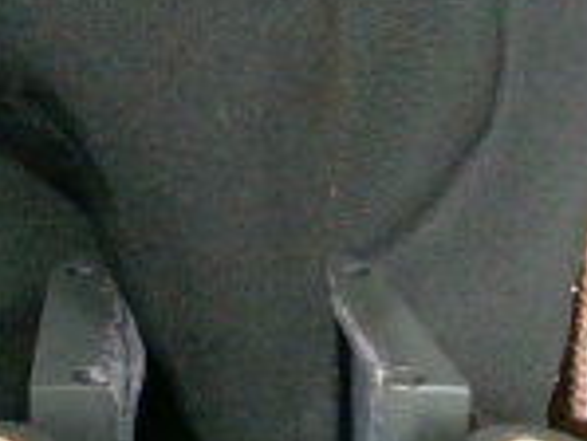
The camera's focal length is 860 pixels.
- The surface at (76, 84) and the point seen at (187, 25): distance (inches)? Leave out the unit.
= 0.5
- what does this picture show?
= a close, slightly blurry view of two grey gripper fingers in front of a dark grey surface with a curved line on it, and a bit of something reddish-brown at the right edge.
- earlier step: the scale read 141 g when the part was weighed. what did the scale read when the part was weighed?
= 141 g
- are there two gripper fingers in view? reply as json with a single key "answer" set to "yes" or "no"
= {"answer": "yes"}
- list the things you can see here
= two grey gripper fingers, a dark grey surface with curved dark lines, and something reddish-brown at the right edge.
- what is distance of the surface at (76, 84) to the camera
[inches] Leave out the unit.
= 3.2
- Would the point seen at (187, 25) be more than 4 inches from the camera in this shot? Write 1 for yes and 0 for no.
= 0
